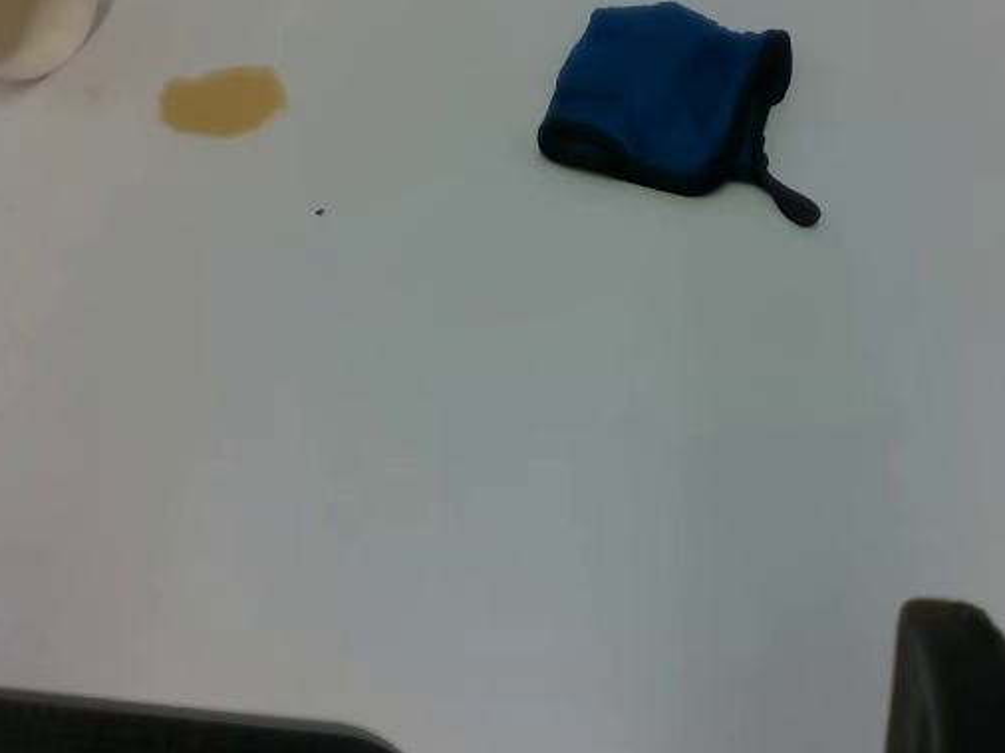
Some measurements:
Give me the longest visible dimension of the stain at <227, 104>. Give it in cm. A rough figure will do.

7

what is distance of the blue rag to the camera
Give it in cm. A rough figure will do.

62

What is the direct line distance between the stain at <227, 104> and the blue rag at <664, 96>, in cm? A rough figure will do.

23

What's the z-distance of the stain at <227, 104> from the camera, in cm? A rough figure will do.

64

